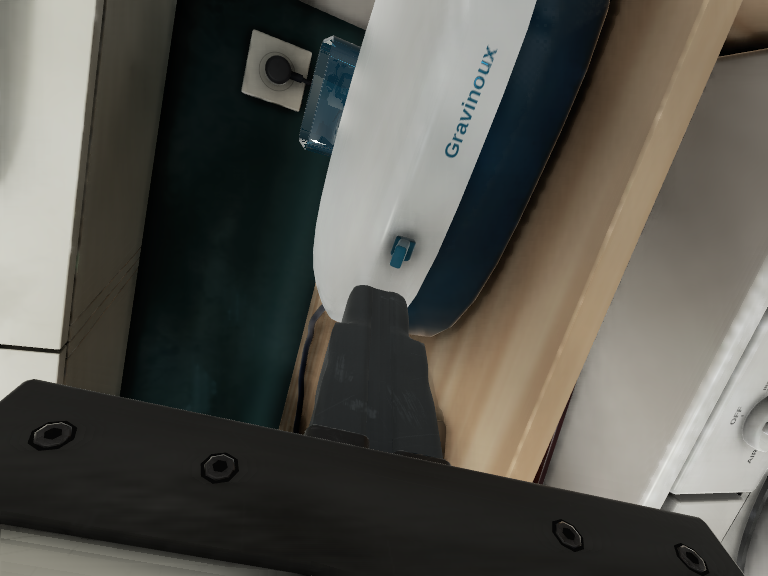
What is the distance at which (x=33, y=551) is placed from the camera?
0.041 metres

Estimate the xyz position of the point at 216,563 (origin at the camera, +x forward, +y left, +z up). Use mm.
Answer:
(45, 18, -30)

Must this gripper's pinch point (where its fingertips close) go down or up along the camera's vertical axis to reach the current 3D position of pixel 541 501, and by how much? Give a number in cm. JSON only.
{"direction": "down", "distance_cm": 2.5}

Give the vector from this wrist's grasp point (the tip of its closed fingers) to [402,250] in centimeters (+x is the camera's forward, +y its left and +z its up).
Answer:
(5.8, -1.3, 2.8)

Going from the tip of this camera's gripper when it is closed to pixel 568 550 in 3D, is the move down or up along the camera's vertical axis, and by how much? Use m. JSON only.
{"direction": "down", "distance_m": 0.028}

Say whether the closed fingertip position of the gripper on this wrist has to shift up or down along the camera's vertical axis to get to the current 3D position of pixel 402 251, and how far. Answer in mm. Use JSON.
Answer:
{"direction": "up", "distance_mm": 27}

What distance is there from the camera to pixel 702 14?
0.572 feet

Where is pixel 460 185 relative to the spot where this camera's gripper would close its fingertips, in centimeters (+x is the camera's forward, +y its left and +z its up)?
(7.1, -4.5, 6.4)

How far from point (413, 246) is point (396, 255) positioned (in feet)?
0.066

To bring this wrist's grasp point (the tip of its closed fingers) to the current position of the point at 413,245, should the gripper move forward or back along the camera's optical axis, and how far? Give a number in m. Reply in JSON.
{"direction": "forward", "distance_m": 0.076}

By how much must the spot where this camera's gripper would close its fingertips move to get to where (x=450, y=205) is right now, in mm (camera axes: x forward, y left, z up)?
(75, -40, 54)

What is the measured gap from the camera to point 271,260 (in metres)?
0.687

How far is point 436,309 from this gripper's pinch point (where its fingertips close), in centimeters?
12.7

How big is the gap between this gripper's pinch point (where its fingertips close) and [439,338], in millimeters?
175

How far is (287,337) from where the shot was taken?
2.427 feet

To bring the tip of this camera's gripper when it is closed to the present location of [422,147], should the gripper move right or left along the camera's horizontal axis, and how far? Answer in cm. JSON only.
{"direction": "right", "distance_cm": 2.3}

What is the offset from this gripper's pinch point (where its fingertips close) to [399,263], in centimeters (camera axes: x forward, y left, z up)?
(6.1, -1.2, 2.1)

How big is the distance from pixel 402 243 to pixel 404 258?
1.2 cm

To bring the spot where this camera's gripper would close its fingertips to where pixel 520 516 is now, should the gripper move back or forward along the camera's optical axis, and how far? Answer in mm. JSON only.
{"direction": "back", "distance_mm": 91}
